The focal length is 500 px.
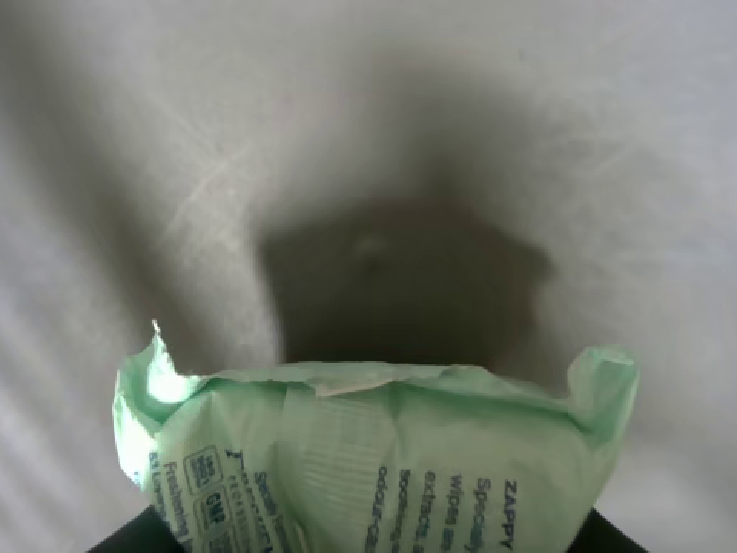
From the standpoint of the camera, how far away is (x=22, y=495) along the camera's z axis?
0.381ft

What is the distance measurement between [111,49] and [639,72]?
0.269 feet

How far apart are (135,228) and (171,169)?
0.01 m

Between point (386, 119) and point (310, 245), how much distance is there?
0.083 feet

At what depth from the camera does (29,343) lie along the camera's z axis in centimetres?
10.1

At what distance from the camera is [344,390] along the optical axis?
0.221ft

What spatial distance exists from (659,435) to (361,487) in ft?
0.23

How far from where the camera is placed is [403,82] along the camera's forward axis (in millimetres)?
77

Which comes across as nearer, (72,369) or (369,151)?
(369,151)

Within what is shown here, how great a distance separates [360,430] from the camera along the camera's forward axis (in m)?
0.07

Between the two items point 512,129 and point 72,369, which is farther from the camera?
point 72,369

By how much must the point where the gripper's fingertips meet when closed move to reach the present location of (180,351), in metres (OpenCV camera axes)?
(-0.037, -0.019, 0.004)

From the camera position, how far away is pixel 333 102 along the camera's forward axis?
0.08 metres

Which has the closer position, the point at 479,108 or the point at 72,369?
the point at 479,108

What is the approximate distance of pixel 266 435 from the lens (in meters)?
0.07

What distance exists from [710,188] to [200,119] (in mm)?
84

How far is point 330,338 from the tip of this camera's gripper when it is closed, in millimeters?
23

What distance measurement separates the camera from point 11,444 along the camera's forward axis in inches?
4.35

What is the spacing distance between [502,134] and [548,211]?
0.60 inches

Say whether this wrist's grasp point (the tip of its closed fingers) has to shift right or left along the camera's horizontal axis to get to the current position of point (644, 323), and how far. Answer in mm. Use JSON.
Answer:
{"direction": "right", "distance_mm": 50}

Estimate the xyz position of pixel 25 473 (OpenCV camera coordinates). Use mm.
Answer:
(-79, 45, 114)

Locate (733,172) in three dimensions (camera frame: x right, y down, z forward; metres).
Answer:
(0.059, -0.017, 0.079)

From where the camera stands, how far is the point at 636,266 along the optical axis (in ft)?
0.28

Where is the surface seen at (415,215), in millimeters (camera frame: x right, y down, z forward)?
(8, -10, 86)
